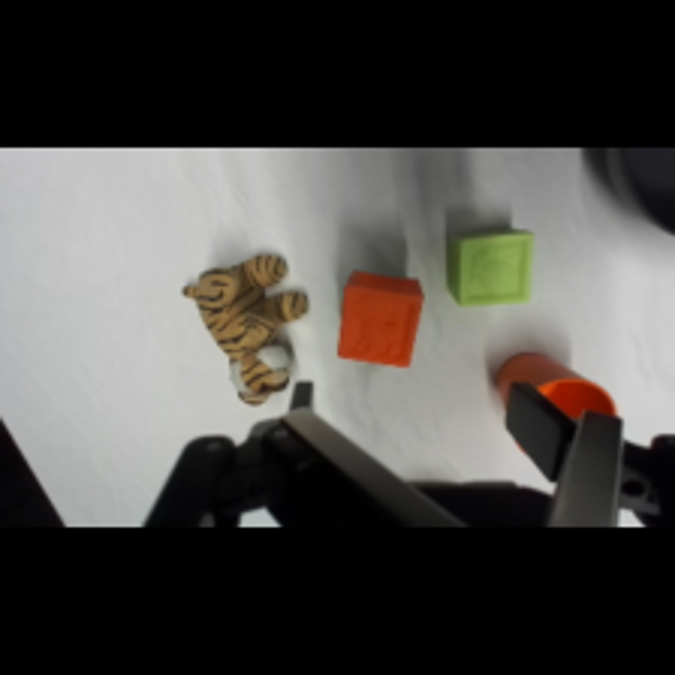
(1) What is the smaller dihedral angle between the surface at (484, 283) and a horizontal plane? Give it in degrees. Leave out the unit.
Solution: 2
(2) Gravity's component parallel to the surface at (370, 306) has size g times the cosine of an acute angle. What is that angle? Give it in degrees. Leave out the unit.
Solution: 87
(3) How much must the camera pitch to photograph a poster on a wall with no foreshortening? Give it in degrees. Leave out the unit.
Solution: 71
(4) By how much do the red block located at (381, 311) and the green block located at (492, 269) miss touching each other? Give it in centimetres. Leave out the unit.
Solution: 3
